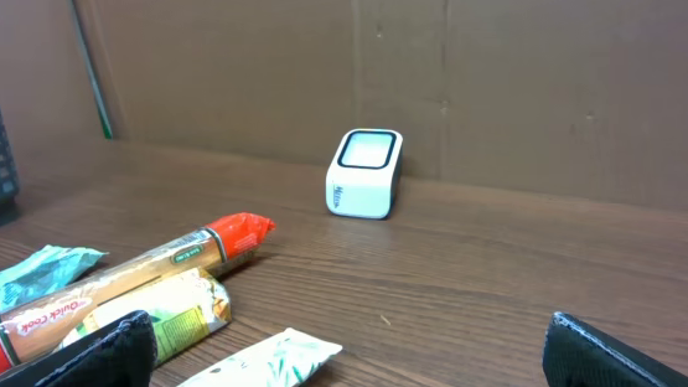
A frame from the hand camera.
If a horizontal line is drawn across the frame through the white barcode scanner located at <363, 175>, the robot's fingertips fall below it.
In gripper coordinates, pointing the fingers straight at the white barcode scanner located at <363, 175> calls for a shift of 1.9 cm right and 13.3 cm down.
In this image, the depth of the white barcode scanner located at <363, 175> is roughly 52.6 cm.
